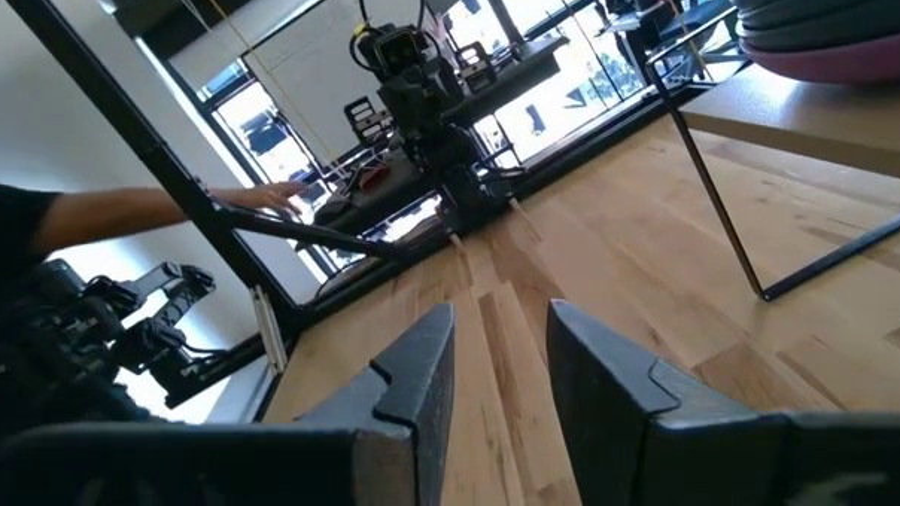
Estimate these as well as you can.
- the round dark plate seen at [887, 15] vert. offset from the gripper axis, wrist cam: Up: 69mm
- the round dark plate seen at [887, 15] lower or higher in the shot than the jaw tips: Higher
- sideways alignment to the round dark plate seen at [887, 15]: Right: 131mm
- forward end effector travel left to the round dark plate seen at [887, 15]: 79mm
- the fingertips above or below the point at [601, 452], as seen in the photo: Above
